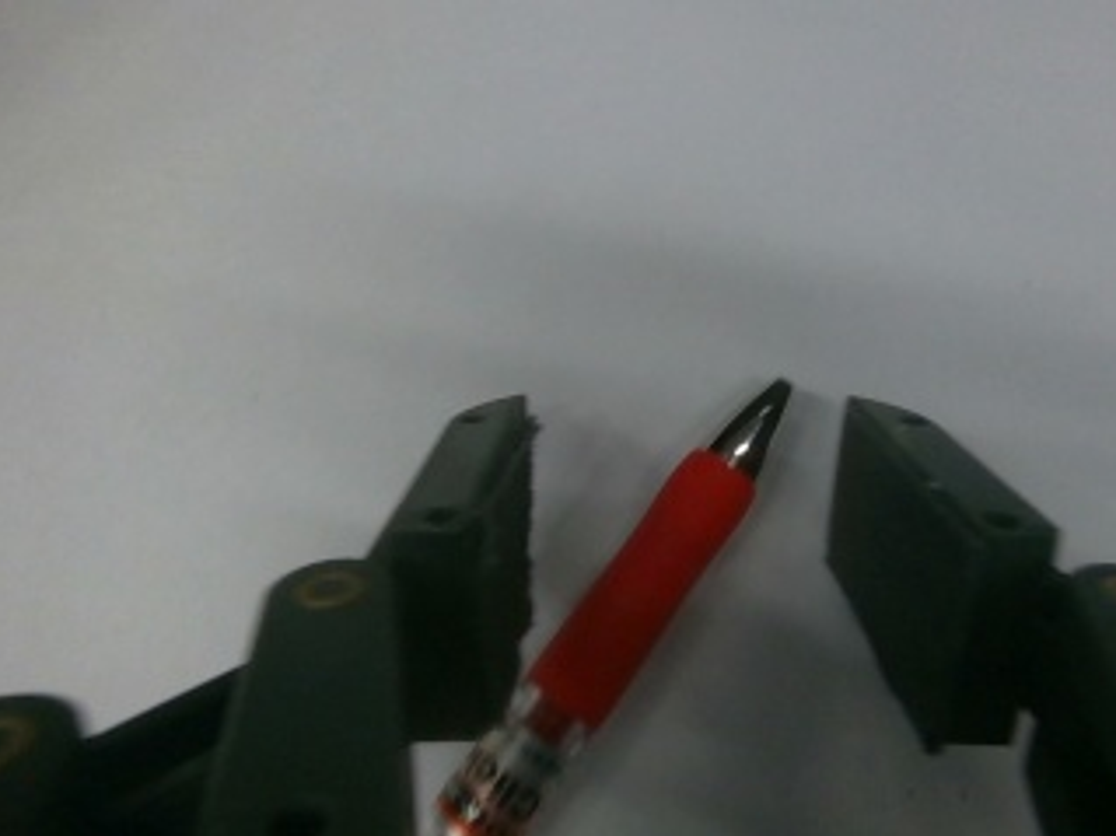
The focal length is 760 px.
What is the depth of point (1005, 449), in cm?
11.6
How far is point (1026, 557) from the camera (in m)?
0.067
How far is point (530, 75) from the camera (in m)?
0.146
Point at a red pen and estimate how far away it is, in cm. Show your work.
Location: (575, 683)
Edges: (588, 591), (653, 638)
Span in pixels = √((653 - 588)² + (638 - 591)²) = 80 px
True span ≈ 1.1 cm
Distance = focal length · true span / span in pixels = 760 · 1.1 / 80 = 10.5 cm
